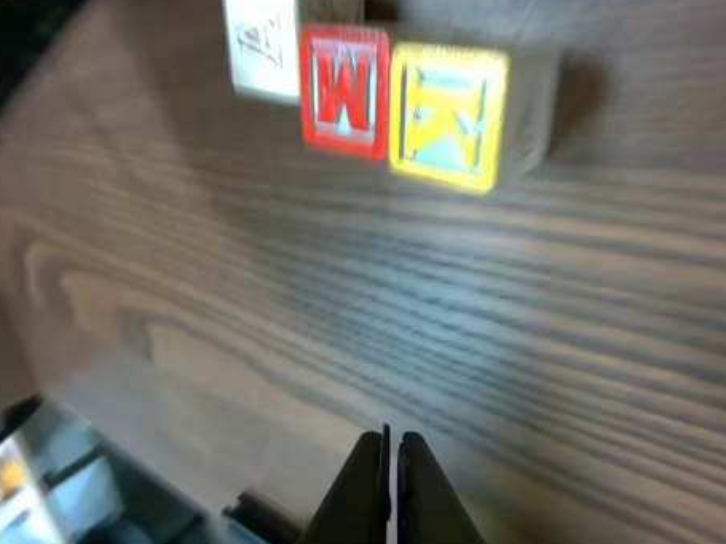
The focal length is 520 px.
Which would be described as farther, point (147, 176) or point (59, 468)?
point (59, 468)

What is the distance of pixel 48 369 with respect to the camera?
54.7 cm

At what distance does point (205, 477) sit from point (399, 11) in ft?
1.143

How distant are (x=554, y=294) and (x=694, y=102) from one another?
62mm

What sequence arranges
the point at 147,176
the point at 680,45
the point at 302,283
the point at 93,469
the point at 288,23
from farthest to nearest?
the point at 93,469
the point at 147,176
the point at 302,283
the point at 288,23
the point at 680,45

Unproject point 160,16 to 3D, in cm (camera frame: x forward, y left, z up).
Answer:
(21.5, 8.3, 10.5)

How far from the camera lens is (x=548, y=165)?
0.444 feet

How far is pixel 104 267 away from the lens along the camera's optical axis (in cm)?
35.2

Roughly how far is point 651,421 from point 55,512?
1.833 meters

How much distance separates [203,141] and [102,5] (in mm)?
80

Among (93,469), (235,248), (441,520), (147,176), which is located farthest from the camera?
(93,469)

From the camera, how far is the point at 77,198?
0.338 m

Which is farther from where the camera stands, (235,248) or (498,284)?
(235,248)

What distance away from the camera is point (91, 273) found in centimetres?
37.0

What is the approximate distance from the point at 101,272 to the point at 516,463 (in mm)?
299

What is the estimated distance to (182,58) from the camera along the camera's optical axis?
21.6 centimetres

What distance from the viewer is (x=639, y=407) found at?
14.5 cm

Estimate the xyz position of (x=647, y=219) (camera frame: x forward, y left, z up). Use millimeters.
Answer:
(124, -71, 13)

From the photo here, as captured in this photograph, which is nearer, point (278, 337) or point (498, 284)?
point (498, 284)

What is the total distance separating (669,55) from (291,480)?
0.276 metres

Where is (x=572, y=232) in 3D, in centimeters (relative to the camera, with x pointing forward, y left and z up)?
(13.8, -5.7, 1.1)

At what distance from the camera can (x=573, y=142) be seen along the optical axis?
0.129m

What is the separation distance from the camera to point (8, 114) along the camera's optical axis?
356 millimetres
